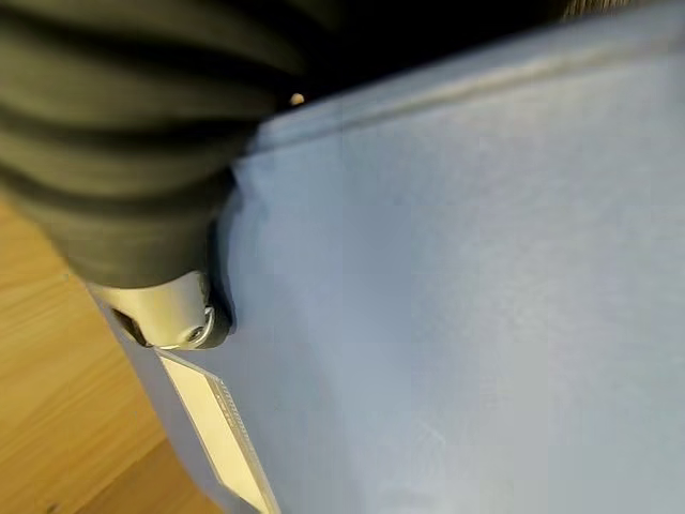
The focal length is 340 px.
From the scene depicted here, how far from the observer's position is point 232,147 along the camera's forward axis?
6.7cm

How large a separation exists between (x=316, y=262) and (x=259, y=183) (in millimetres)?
21

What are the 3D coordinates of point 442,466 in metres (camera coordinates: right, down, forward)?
(0.028, 0.047, 0.082)

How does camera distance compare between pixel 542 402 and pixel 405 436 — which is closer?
pixel 542 402

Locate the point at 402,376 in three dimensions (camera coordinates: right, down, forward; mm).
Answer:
(18, 24, 77)

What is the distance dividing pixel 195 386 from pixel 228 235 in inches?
3.35

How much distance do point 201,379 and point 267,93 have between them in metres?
0.112

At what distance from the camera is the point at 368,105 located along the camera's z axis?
0.056 m

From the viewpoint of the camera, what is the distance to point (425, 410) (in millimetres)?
78

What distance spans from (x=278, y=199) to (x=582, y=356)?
0.062 m

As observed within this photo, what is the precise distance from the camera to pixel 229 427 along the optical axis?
0.139 m

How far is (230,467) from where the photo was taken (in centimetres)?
15.9

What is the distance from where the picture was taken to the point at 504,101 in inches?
1.80

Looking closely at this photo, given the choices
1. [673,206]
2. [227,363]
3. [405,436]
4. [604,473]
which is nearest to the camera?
[673,206]

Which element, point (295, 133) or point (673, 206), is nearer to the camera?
point (673, 206)

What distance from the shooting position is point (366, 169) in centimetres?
6.1

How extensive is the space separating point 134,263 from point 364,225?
0.055m

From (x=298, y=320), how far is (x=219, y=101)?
0.052 metres

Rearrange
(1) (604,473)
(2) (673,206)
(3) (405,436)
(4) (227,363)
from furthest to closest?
(4) (227,363) > (3) (405,436) > (1) (604,473) > (2) (673,206)

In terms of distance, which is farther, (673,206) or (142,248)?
(142,248)

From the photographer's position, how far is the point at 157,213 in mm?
70

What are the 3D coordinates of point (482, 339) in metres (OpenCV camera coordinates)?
(0.030, 0.013, 0.064)

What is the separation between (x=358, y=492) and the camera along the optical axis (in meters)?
0.108
